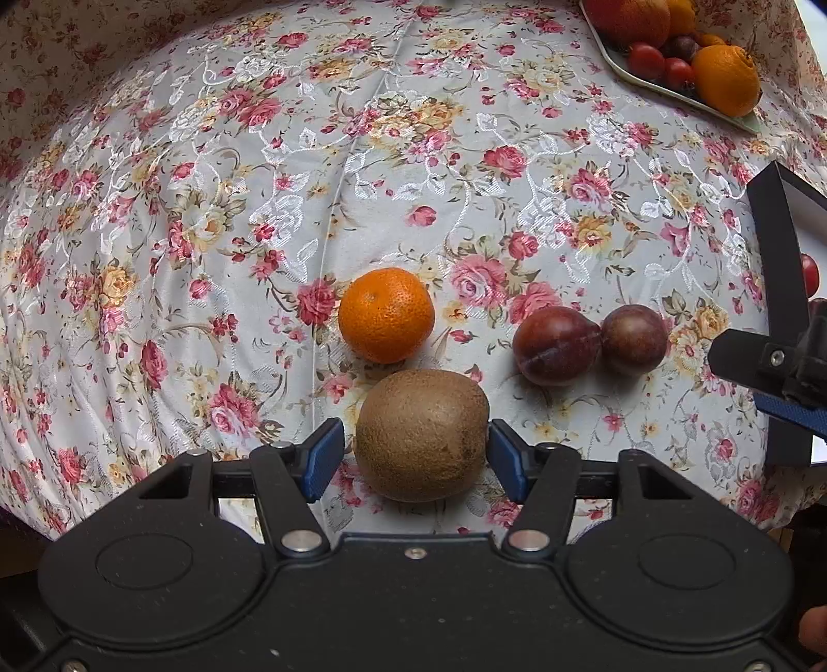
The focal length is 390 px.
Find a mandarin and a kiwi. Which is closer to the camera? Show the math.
Mandarin: at (386, 309), depth: about 14.8 cm
Kiwi: at (423, 423), depth: about 12.5 cm
Comparison: 12.5 < 14.8
Closer to the camera: kiwi
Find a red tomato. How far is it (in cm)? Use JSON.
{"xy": [644, 59], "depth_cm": 20.1}
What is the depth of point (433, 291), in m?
0.183
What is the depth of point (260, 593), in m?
0.046
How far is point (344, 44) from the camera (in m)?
0.221
